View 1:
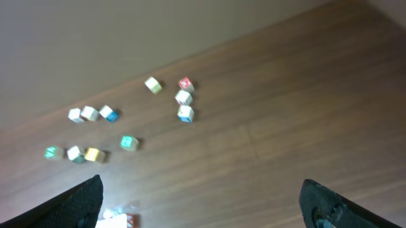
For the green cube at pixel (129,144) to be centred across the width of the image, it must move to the right.
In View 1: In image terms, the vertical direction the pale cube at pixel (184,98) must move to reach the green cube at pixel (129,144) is down.
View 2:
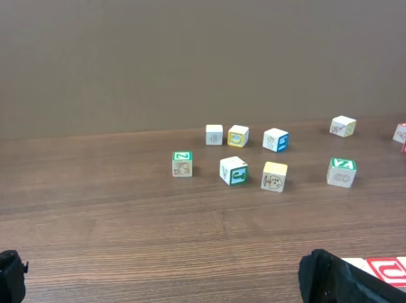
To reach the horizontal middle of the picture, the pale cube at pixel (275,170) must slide left.
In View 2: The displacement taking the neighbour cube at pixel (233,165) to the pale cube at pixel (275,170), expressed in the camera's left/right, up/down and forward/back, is 5.5 centimeters to the right, 0.6 centimeters down and 1.9 centimeters back.
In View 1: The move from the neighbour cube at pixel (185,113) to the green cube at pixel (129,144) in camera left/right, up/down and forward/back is 14.2 centimeters to the left, 8.0 centimeters down and 1.0 centimeters back.
